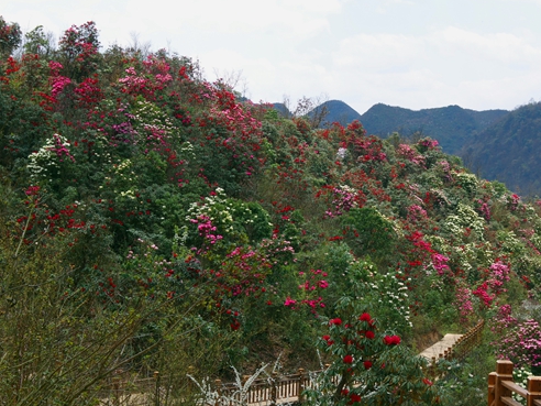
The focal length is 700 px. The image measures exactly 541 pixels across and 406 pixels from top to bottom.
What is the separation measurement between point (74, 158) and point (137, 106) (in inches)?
112

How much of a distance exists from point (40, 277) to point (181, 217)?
6.26 m

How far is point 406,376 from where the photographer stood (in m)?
8.78

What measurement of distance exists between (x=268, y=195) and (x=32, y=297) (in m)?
13.1

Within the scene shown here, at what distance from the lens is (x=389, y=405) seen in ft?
29.7

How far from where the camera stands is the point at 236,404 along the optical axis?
11.0 m

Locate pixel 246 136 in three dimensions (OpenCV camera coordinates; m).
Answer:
(-0.60, -1.71, 18.14)

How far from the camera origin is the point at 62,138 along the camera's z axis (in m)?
15.2

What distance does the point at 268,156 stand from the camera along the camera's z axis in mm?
19135

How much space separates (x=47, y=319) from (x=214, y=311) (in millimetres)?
7983

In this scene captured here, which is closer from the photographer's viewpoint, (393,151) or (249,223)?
(249,223)

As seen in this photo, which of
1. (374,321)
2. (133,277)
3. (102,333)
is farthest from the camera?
(133,277)

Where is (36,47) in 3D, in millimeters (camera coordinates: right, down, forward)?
(-6389, -4260, 19718)

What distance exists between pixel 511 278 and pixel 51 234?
1290 centimetres

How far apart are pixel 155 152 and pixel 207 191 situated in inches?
58.0

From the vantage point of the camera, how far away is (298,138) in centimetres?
2333

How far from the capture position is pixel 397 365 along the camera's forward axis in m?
8.82

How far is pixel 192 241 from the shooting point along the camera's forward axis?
1392 cm

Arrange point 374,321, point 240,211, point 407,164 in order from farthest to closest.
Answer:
point 407,164
point 240,211
point 374,321

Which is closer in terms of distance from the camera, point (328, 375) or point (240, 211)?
point (328, 375)

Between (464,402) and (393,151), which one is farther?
(393,151)

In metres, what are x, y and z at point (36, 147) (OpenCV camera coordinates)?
(-4.95, -1.17, 15.29)

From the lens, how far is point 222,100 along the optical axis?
19495mm
